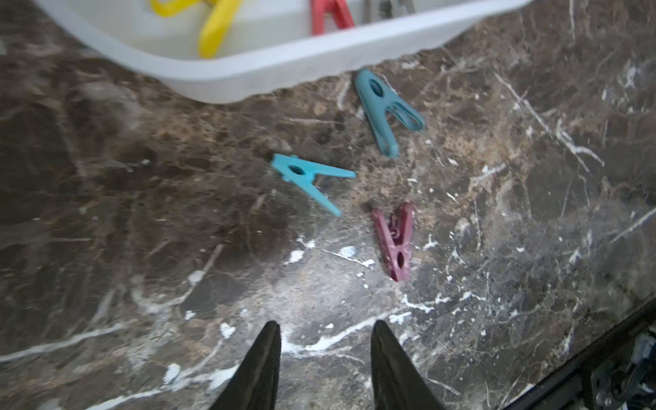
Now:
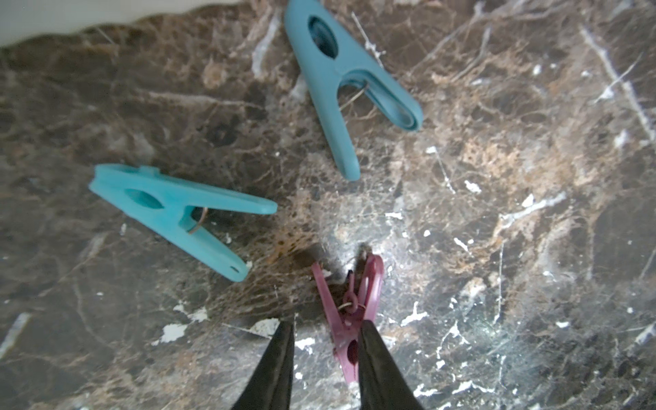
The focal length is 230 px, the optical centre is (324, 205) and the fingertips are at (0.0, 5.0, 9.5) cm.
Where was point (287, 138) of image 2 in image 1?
[355, 139]
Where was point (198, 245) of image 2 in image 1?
[320, 194]
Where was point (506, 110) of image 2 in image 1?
[464, 118]
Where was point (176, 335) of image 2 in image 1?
[297, 257]
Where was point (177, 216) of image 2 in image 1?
[311, 179]
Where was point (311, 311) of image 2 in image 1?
[371, 241]
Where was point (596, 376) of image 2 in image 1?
[550, 288]
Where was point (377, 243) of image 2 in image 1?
[404, 197]
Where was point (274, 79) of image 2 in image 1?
[347, 109]
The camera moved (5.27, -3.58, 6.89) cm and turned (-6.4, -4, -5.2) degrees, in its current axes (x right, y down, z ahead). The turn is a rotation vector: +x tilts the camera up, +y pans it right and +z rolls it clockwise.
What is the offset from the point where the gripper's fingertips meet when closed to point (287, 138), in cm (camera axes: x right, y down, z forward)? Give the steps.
Match in image 1: (355, 139)
Lens distortion: small
Without the rotation = (355, 139) rotated by (6.4, 4, 5.2) degrees = (380, 113)
Shift in x = 380 - 287 = 93 px
Pixels from centre = 380 - 324 = 56 px
Depth = (focal length * move right - pixels from centre * move ahead) / shift = (230 * 5.27 - 56 * 6.89) / 93 = (1212.1 - 385.84) / 93 = 826.26 / 93 = 8.9 cm
Right of the camera ~ -1.4 cm
Down from the camera ~ -2.4 cm
From the fingertips = (right, down, depth) - fingertips = (-1.4, -2.4, 8.9) - (0.0, 5.0, 9.5) = (-1.4, -7.4, -0.6) cm
Is that point where the fingertips would close? no
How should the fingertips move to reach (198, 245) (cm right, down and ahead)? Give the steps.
Match in image 1: (320, 194)
Lens distortion: small
Without the rotation = (320, 194) rotated by (6.4, 4, 5.2) degrees = (338, 168)
Shift in x = 338 - 198 = 140 px
Pixels from centre = 338 - 324 = 14 px
Depth = (focal length * move right - pixels from centre * move ahead) / shift = (230 * 5.27 - 14 * 6.89) / 140 = (1212.1 - 96.46) / 140 = 1115.64 / 140 = 8.0 cm
Right of the camera = (x - centre x) * depth / focal length = (198 - 324) * 8.0 / 230 = -4.4 cm
Down from the camera = (y - centre y) * depth / focal length = (245 - 205) * 8.0 / 230 = 1.4 cm
From the fingertips = (right, down, depth) - fingertips = (-4.4, 1.4, 8.0) - (0.0, 5.0, 9.5) = (-4.4, -3.6, -1.5) cm
Is that point where the fingertips would close? no
